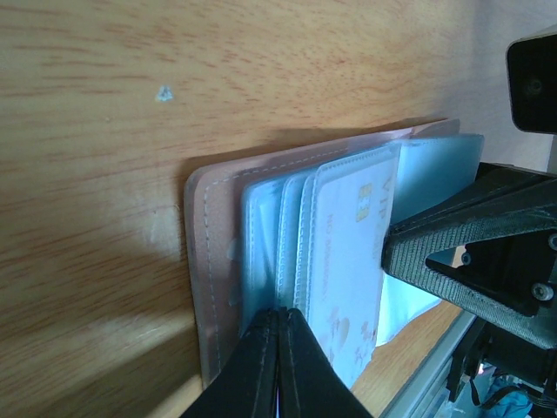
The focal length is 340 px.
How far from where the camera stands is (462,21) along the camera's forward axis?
0.15 m

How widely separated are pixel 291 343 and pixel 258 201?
0.105 ft

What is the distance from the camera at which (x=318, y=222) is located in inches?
3.61

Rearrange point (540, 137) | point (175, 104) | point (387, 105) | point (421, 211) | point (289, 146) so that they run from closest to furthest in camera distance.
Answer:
point (175, 104)
point (289, 146)
point (387, 105)
point (421, 211)
point (540, 137)

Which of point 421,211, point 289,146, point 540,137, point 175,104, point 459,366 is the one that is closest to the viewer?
point 175,104

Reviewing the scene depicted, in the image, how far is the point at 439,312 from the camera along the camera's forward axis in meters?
0.26

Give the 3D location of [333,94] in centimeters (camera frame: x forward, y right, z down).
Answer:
(10.0, 1.7, -3.3)

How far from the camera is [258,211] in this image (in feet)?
0.26

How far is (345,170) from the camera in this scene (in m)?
0.10

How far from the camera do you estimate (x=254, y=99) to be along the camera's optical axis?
0.262 feet

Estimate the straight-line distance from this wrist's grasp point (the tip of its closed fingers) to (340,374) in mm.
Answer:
46

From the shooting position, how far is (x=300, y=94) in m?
0.09

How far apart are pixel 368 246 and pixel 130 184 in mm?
83

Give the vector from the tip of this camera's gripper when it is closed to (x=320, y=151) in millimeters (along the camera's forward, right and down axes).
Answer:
(5, 13, -50)

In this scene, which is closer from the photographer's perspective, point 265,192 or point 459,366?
point 265,192

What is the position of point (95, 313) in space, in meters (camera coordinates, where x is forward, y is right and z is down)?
(0.065, -0.035, 0.021)

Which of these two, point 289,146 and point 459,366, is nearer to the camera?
point 289,146

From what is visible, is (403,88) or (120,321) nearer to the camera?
(120,321)

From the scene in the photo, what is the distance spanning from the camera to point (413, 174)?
0.447ft

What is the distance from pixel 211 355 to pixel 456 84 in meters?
0.17

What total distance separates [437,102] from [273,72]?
107 millimetres

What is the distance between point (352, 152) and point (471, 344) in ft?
1.10

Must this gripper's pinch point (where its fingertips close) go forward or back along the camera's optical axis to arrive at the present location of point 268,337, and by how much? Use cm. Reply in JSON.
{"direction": "back", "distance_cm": 1.9}

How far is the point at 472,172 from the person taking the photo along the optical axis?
0.16 metres

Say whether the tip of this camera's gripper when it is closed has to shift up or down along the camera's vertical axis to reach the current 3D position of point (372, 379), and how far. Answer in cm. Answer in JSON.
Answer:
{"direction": "down", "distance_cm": 6.3}

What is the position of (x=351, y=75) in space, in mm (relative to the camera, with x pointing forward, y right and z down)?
(104, 23, -40)

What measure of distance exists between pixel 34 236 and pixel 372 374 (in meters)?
0.18
